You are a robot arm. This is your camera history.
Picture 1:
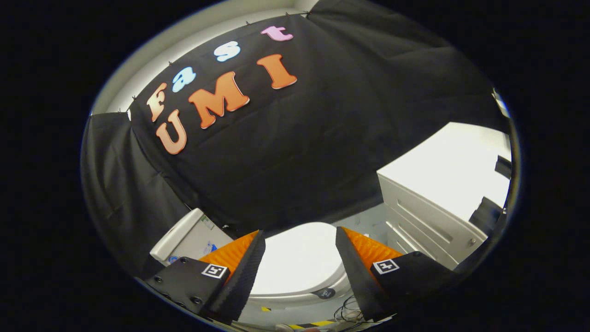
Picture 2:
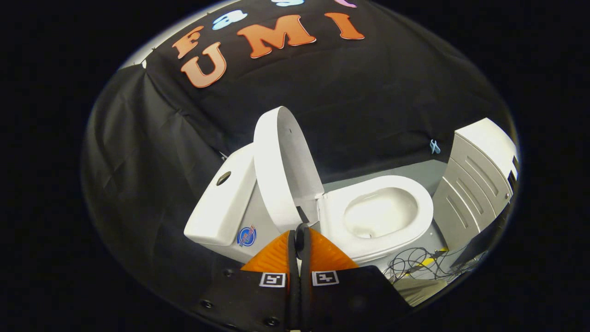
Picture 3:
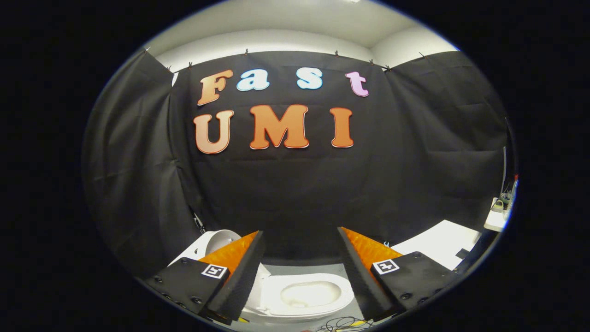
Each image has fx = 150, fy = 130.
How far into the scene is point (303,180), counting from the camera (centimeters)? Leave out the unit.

100

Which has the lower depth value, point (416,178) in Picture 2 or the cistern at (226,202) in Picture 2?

cistern at (226,202) in Picture 2

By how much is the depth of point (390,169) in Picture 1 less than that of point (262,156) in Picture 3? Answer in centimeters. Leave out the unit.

56

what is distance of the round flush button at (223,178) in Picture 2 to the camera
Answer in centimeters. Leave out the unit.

34

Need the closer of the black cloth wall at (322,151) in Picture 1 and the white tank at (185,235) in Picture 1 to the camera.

white tank

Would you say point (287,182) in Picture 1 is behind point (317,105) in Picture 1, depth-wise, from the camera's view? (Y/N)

Y

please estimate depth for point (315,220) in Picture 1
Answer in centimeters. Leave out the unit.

128

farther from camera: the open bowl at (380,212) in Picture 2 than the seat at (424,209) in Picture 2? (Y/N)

Y

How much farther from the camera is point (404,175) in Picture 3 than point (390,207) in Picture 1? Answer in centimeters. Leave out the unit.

61

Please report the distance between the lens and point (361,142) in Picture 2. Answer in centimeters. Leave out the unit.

104

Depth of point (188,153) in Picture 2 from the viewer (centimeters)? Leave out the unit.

81

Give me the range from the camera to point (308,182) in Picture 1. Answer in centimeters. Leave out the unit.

108

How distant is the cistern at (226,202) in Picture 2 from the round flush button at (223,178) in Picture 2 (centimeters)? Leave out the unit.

11

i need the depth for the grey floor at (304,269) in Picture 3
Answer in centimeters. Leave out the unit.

120

